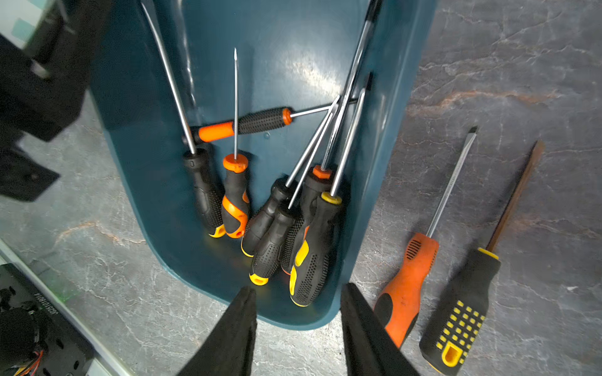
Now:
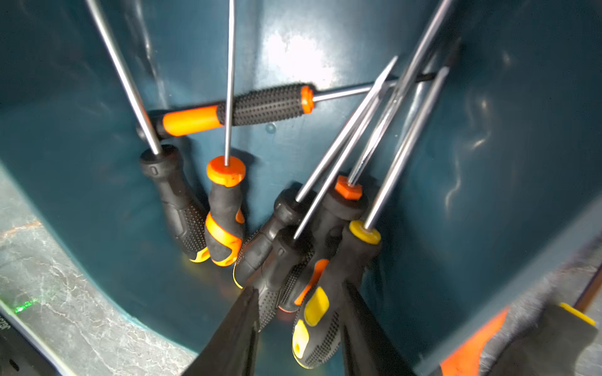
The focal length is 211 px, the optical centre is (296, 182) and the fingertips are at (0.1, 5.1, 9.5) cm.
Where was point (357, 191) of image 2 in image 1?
[327, 173]
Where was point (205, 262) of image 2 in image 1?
[221, 237]
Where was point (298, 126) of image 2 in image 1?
[284, 133]
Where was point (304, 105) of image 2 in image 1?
[284, 119]
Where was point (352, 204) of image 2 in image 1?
[323, 181]
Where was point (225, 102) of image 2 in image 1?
[232, 121]
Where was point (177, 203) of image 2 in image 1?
[204, 188]
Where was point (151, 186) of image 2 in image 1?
[188, 177]
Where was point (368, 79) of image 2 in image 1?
[327, 101]
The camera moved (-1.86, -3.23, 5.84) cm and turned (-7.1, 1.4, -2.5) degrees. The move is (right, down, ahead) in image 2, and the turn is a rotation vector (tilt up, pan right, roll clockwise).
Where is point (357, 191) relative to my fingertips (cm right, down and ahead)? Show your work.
In image 1: (327, 173)
Lens distortion: small
With the camera's turn undone = (327, 173) rotated by (7.1, -1.4, 2.5) degrees = (323, 148)
Disparity in y = 148 - 191 = -43 px
Pixels from centre = 148 - 182 = -34 px
Depth = (focal length * move down - pixels from centre * move ahead) / disparity = (211 * (-3.23) - (-34) * 5.84) / (-43) = (-681.53 - (-198.56)) / (-43) = -482.97 / (-43) = 11.2 cm
Right of the camera = (x - centre x) * depth / focal length = (357 - 296) * 11.2 / 211 = 3.2 cm
Down from the camera = (y - centre y) * depth / focal length = (191 - 182) * 11.2 / 211 = 0.5 cm
Offset = (right, down, depth) - fingertips = (3.2, 0.5, 11.2) - (0.1, 5.1, 9.5) = (3.1, -4.6, 1.7) cm
Between the fingers? no
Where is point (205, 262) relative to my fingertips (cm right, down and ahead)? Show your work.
In image 1: (221, 237)
Lens distortion: small
With the camera's turn undone = (221, 237) rotated by (7.1, -1.4, 2.5) degrees = (215, 207)
Disparity in y = 207 - 262 = -55 px
Pixels from centre = 207 - 182 = 25 px
Depth = (focal length * move down - pixels from centre * move ahead) / disparity = (211 * (-3.23) - 25 * 5.84) / (-55) = (-681.53 - 146) / (-55) = -827.53 / (-55) = 15.0 cm
Right of the camera: about -6.5 cm
Down from the camera: about 5.3 cm
Offset = (right, down, depth) - fingertips = (-6.5, 5.3, 15.0) - (0.1, 5.1, 9.5) = (-6.6, 0.2, 5.5) cm
Between the fingers? no
